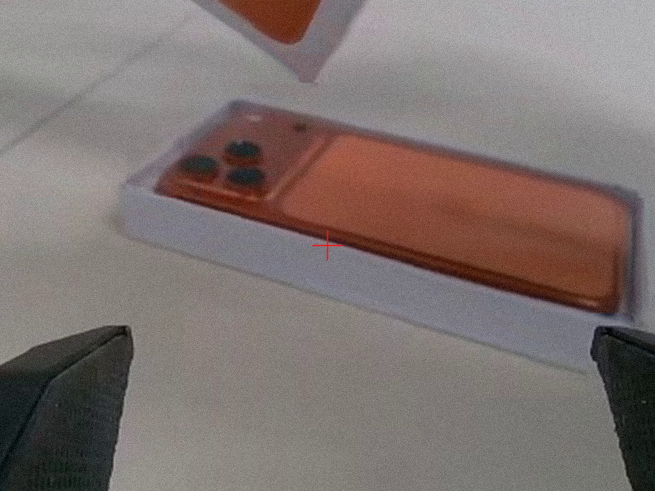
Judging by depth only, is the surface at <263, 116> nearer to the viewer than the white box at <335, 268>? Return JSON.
{"answer": false}
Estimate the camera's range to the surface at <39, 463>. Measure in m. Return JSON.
{"answer_m": 0.067}
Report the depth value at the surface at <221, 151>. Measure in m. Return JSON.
{"answer_m": 0.265}
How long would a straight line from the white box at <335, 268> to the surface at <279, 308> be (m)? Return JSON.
{"answer_m": 0.022}
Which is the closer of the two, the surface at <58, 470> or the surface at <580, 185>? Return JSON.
{"answer": "surface at <58, 470>"}
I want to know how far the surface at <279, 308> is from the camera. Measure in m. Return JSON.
{"answer_m": 0.233}
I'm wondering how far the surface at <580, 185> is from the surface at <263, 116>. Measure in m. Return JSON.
{"answer_m": 0.129}
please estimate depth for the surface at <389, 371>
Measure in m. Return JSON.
{"answer_m": 0.212}
